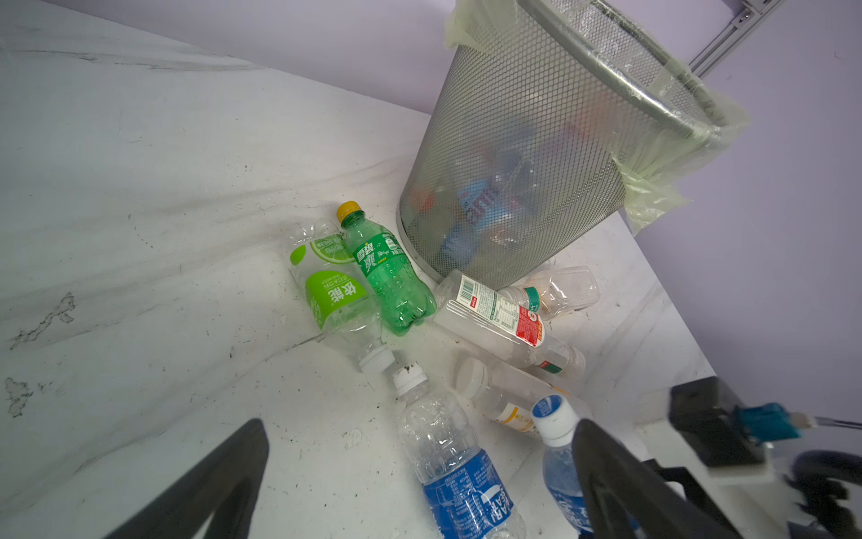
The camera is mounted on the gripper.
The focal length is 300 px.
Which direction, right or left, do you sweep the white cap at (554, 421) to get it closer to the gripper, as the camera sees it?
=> left
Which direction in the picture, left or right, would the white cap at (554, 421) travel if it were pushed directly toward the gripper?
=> left
